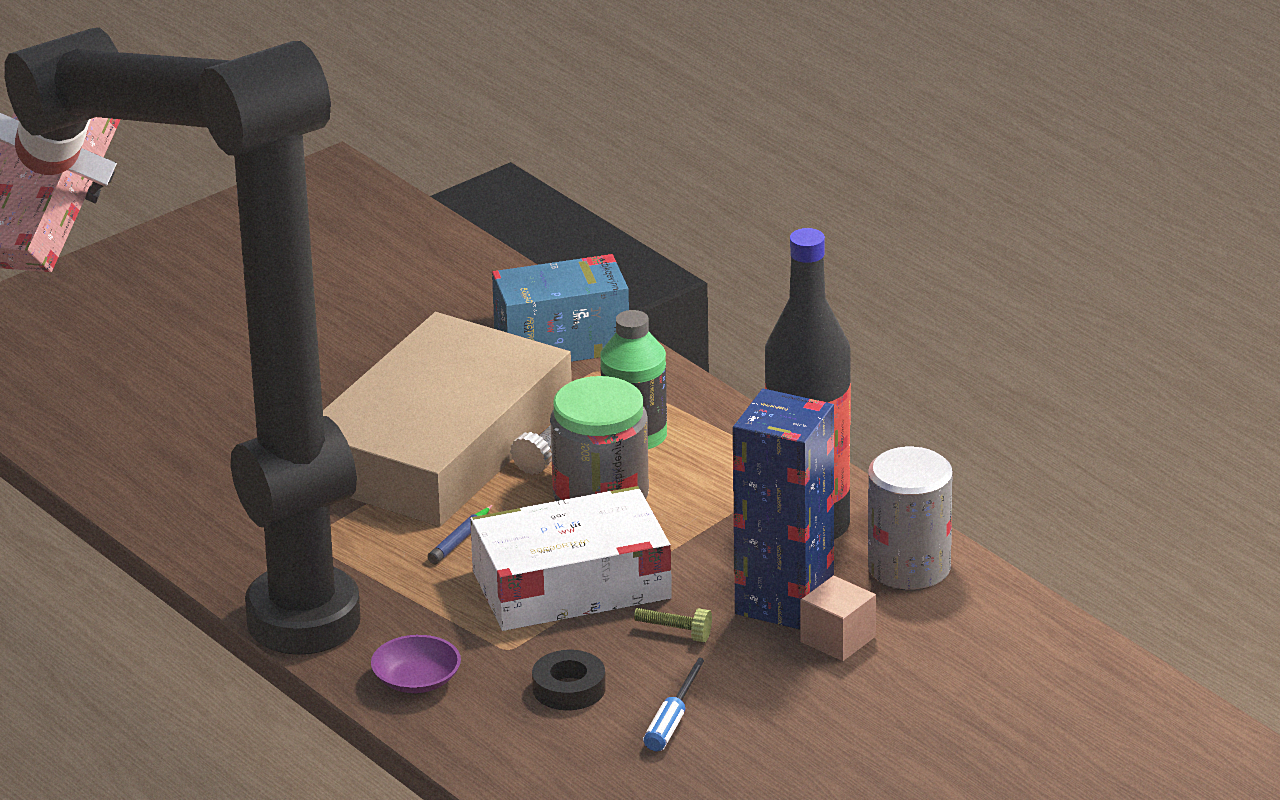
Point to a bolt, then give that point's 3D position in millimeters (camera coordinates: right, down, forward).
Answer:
[532,451], at (-99, 47, 4685)

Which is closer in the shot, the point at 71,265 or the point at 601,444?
the point at 601,444

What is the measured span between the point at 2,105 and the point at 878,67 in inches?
48.95

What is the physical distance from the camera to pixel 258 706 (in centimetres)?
598.9

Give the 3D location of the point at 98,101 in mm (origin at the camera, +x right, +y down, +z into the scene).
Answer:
(-468, -258, 4407)

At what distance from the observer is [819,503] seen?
4.45 meters

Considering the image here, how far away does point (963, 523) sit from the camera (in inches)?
247.25

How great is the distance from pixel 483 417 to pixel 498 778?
474 millimetres

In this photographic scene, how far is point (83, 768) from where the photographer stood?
19.338ft

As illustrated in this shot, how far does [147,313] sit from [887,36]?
255.5cm

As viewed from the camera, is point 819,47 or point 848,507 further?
point 819,47

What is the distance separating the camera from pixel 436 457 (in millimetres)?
4621

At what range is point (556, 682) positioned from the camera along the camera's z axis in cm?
439.5

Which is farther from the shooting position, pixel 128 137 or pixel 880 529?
pixel 128 137

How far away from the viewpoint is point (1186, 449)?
21.026ft

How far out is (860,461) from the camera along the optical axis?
6401 millimetres

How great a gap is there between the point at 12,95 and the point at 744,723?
33.80 inches

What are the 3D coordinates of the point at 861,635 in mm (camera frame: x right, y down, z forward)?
(194, 206, 4453)
